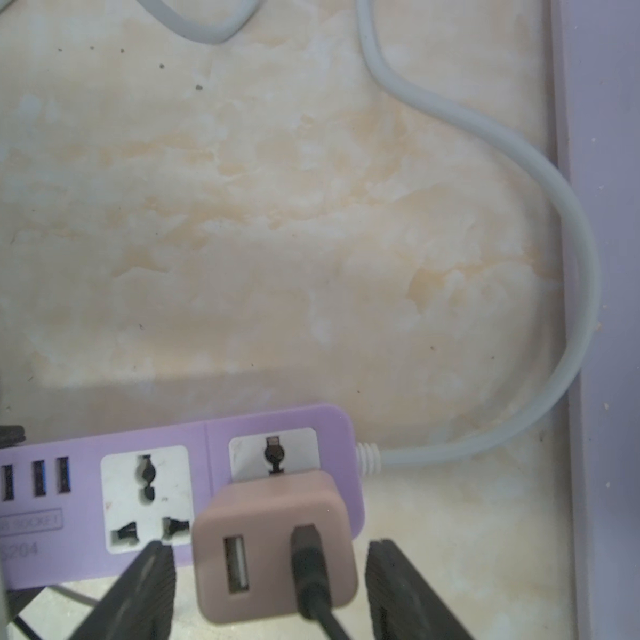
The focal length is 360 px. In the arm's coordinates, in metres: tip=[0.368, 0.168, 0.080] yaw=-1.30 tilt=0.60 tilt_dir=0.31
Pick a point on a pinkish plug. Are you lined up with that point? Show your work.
Pinkish plug: at (271, 506)
Going straight down, the gripper lands at: (272, 534)
Offset right in the picture: about 0.000 m
Offset up in the picture: about 0.006 m
Picture right, in the arm's axes = (cos(yaw), sin(yaw)) = (cos(-1.30), sin(-1.30)) = (0.267, -0.964)
Picture up, in the arm's axes = (-sin(yaw), cos(yaw)) = (0.964, 0.267)
Move = offset right * picture right + offset up * picture up = 0.000 * (0.267, -0.964) + 0.006 * (0.964, 0.267) = (0.006, 0.002) m
Goal = tip + move = (0.368, 0.168) + (0.006, 0.002) = (0.374, 0.170) m
Length of the move = sqrt(0.006^2 + 0.002^2) = 0.006 m
Lined up (within 0.02 m)? 0.006 < 0.02, so yes
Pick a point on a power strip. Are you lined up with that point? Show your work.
Power strip: at (203, 460)
Going straight down, the gripper lands at: (272, 534)
Offset right in the picture: about -0.025 m
Offset up in the picture: about 0.011 m
Picture right, in the arm's axes = (cos(yaw), sin(yaw)) = (cos(-1.30), sin(-1.30)) = (0.267, -0.964)
Picture up, in the arm's axes = (-sin(yaw), cos(yaw)) = (0.964, 0.267)
Move = offset right * picture right + offset up * picture up = -0.025 * (0.267, -0.964) + 0.011 * (0.964, 0.267) = (0.004, 0.027) m
Goal = tip + move = (0.368, 0.168) + (0.004, 0.027) = (0.372, 0.195) m
Length of the move = sqrt(0.004^2 + 0.027^2) = 0.027 m
Lined up (within 0.02 m)? 0.027 >= 0.02, so no
